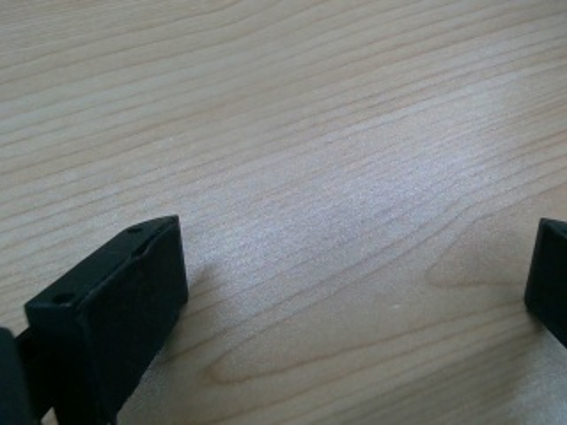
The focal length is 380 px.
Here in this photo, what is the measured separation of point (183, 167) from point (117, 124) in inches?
1.12

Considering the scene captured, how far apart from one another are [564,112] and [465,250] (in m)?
0.064

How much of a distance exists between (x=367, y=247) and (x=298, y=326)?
2.8cm

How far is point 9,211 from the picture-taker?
11.4 cm

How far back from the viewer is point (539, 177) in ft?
0.353

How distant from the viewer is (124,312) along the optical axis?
0.068 meters

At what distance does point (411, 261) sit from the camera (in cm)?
9.9

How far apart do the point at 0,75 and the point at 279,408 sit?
0.467 feet

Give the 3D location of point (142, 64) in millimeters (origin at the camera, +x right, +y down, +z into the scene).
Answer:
(-49, -52, 139)

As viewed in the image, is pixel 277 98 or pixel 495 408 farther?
pixel 277 98

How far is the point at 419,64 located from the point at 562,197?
0.211ft

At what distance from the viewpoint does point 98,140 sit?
0.124m

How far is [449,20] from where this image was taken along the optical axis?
141 millimetres

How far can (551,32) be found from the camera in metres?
0.135

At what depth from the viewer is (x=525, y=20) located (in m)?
0.139

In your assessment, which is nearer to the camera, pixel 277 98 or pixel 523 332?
pixel 523 332

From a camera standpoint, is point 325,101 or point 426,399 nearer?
point 426,399

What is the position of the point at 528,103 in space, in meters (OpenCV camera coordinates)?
(0.082, -0.036, 0.120)

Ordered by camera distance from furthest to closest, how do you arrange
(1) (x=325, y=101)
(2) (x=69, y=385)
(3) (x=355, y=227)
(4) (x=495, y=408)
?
(1) (x=325, y=101) → (3) (x=355, y=227) → (4) (x=495, y=408) → (2) (x=69, y=385)

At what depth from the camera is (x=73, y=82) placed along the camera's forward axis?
0.136m

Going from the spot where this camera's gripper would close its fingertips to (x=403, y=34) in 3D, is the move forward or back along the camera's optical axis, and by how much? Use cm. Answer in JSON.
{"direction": "forward", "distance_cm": 2.7}

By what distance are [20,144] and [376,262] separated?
0.374 feet

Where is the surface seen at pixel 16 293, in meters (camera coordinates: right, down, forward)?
(-0.067, 0.021, 0.103)

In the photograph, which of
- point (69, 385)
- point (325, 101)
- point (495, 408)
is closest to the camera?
point (69, 385)

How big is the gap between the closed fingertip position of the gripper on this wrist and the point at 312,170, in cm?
2.2

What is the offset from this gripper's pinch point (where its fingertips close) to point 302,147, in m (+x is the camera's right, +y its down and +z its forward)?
(-0.015, -0.026, 0.007)

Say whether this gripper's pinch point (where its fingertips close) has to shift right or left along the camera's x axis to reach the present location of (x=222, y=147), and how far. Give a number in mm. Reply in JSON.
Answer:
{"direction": "left", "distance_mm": 39}
